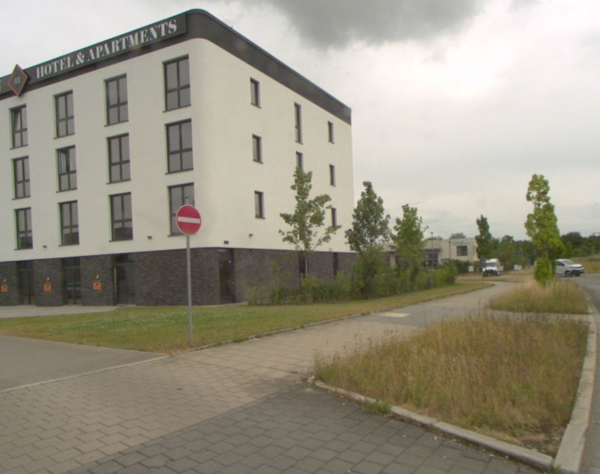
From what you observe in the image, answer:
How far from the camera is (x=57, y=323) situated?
597 inches

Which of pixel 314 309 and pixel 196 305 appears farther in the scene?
pixel 196 305

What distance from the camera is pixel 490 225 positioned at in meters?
49.4

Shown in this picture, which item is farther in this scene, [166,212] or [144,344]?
[166,212]

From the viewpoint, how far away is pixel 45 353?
8933 millimetres

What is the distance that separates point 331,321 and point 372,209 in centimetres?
1408

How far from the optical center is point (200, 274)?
2038 cm

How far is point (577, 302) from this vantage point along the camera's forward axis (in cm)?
1466

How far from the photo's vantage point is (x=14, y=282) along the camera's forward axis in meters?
24.5

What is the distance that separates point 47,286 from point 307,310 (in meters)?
17.9

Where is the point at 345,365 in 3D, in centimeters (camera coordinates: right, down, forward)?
(74, 216, 679)

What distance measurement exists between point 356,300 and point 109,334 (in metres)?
10.5

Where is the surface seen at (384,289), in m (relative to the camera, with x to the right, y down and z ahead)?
(4.47, 2.85, 22.13)

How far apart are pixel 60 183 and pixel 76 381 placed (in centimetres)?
2247

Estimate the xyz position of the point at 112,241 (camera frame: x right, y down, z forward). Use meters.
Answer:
(-10.46, 0.28, 23.00)

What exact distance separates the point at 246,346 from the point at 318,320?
4.16m

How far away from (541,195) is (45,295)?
1105 inches

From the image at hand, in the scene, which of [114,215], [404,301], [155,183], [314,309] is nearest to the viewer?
[314,309]

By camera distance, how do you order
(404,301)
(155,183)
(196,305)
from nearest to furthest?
(404,301) < (196,305) < (155,183)

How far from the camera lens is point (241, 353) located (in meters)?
7.83

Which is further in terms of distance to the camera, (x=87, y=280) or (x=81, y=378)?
(x=87, y=280)

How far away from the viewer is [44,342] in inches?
423

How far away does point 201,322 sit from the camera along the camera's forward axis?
12.9 meters
